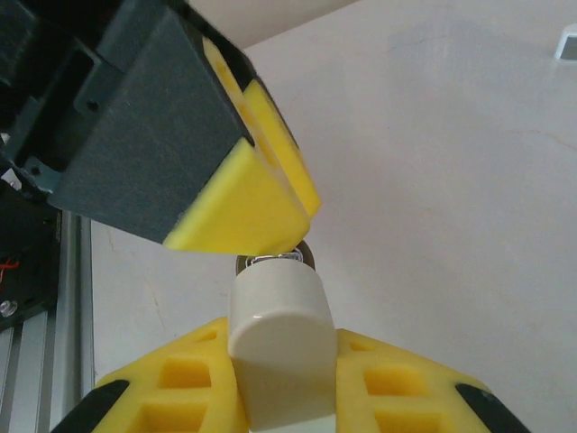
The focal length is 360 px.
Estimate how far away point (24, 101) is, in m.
0.09
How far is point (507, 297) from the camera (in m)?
0.22
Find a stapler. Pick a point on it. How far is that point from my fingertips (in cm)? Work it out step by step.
Where the fingertips would meet: pixel (291, 343), depth ≈ 9.4 cm
Stapler: pixel (275, 307), depth ≈ 6.5 cm
Forward = object depth - fingertip depth = 6.5 - 9.4 = -2.9 cm
Right of the fingertips ≈ -0.3 cm
Down from the fingertips ≈ -1.7 cm
Straight-line distance = sqrt(forward^2 + right^2 + down^2) = sqrt((-2.9)^2 + (-0.3)^2 + (-1.7)^2) = 3.4 cm
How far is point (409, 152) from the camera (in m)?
0.33
